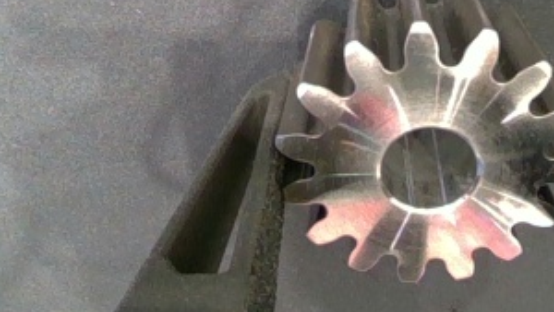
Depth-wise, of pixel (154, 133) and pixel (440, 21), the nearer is pixel (440, 21).
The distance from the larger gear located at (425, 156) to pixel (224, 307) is 1.8 in.
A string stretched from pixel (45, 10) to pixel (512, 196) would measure 4.2 in.
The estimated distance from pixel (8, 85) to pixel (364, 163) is 3.8 in.
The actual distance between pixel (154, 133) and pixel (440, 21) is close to 3.1 in.
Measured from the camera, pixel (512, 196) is 3.9 in away.
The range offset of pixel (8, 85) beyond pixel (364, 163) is 2.1 in.
